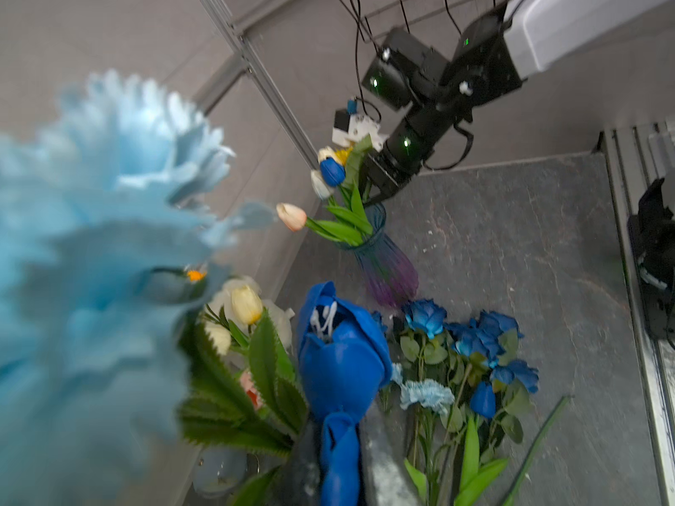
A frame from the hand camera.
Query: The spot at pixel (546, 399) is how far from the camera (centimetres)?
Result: 40.7 centimetres
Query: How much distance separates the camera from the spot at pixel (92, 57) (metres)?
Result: 0.484 metres
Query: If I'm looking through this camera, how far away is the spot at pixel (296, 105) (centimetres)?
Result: 79.3 centimetres
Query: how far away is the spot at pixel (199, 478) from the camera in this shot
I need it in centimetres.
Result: 49.7 centimetres
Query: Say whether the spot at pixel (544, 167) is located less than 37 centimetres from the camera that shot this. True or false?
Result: false
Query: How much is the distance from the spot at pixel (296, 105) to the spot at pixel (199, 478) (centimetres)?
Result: 81.2 centimetres
